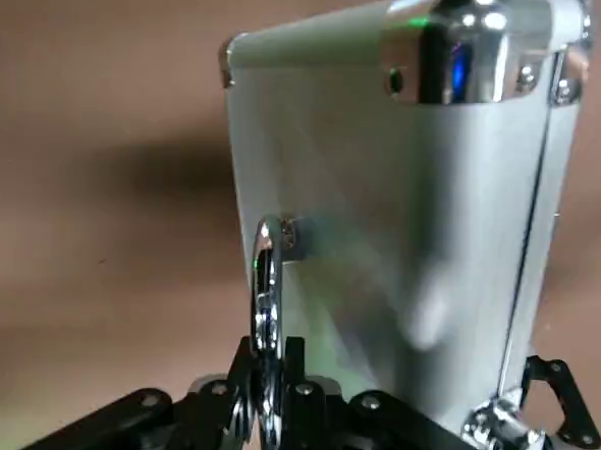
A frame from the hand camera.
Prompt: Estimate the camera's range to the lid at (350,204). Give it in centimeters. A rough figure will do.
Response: Depth: 11 cm.

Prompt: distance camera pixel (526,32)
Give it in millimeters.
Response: That's 74 mm.

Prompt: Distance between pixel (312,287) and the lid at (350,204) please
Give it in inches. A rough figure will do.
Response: Roughly 2 in in a straight line.

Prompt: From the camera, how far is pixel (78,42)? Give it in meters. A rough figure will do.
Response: The camera is 0.32 m from pixel (78,42).

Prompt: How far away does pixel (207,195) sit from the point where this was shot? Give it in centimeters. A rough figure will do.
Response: Looks like 37 cm.

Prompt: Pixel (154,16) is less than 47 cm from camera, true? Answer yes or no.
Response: Yes.

